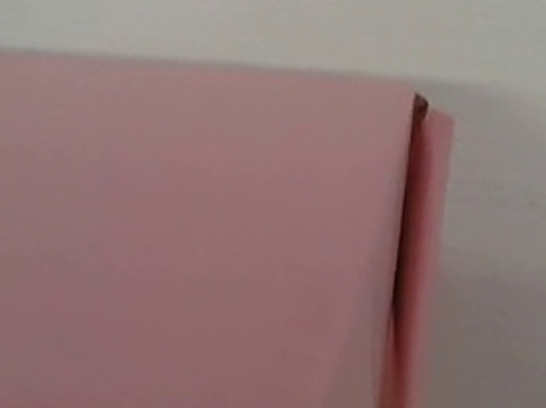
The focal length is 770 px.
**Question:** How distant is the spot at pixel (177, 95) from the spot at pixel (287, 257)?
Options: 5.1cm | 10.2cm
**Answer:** 5.1cm

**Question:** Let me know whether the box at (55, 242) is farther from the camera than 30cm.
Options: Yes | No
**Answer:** No

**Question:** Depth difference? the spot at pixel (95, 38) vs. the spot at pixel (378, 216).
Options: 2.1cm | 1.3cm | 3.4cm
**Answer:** 3.4cm

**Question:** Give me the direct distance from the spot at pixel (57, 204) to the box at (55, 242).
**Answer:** 1.0cm.

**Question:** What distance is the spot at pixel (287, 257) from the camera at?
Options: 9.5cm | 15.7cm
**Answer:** 15.7cm

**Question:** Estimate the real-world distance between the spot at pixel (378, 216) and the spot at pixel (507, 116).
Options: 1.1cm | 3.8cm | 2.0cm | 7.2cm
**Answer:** 3.8cm

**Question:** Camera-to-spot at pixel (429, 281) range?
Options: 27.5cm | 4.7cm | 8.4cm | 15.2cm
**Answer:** 15.2cm

